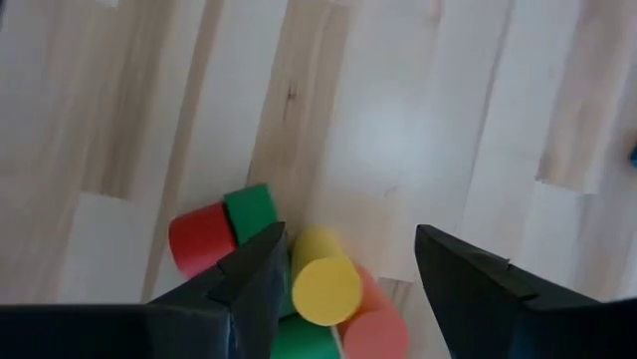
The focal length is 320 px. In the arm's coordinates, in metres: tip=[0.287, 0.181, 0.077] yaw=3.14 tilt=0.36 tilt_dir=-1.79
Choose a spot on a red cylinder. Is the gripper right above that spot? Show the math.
Red cylinder: pixel (200, 232)
Where the gripper would land: (329, 210)
Offset right in the picture ≈ -0.070 m
Offset up in the picture ≈ -0.009 m
Picture right, in the arm's axes = (cos(yaw), sin(yaw)) = (cos(3.14), sin(3.14)) = (-1.000, 0.002)
Picture up, in the arm's axes = (-sin(yaw), cos(yaw)) = (-0.002, -1.000)
Move = offset right · picture right + offset up · picture up = -0.070 · (-1.000, 0.002) + (-0.009) · (-0.002, -1.000) = (0.070, 0.009) m
Target = tip + move = (0.287, 0.181) + (0.070, 0.009) = (0.357, 0.190) m
Distance to move = √(0.070² + 0.009²) = 0.071 m
Lined up (within 0.02 m)? 0.071 ≥ 0.02, so no
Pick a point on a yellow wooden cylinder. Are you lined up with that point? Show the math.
Yellow wooden cylinder: pixel (328, 284)
Where the gripper would land: (329, 210)
Offset right in the picture ≈ -0.006 m
Offset up in the picture ≈ -0.025 m
Picture right, in the arm's axes = (cos(yaw), sin(yaw)) = (cos(3.14), sin(3.14)) = (-1.000, 0.002)
Picture up, in the arm's axes = (-sin(yaw), cos(yaw)) = (-0.002, -1.000)
Move = offset right · picture right + offset up · picture up = -0.006 · (-1.000, 0.002) + (-0.025) · (-0.002, -1.000) = (0.006, 0.025) m
Target = tip + move = (0.287, 0.181) + (0.006, 0.025) = (0.293, 0.206) m
Distance to move = √(0.006² + 0.025²) = 0.026 m
Lined up (within 0.02 m)? 0.026 ≥ 0.02, so no
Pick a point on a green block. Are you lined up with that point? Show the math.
Green block: pixel (304, 340)
Where the gripper would land: (329, 210)
Offset right in the picture ≈ -0.016 m
Offset up in the picture ≈ -0.066 m
Picture right, in the arm's axes = (cos(yaw), sin(yaw)) = (cos(3.14), sin(3.14)) = (-1.000, 0.002)
Picture up, in the arm's axes = (-sin(yaw), cos(yaw)) = (-0.002, -1.000)
Move = offset right · picture right + offset up · picture up = -0.016 · (-1.000, 0.002) + (-0.066) · (-0.002, -1.000) = (0.016, 0.066) m
Target = tip + move = (0.287, 0.181) + (0.016, 0.066) = (0.303, 0.247) m
Distance to move = √(0.016² + 0.066²) = 0.068 m
Lined up (within 0.02 m)? 0.068 ≥ 0.02, so no
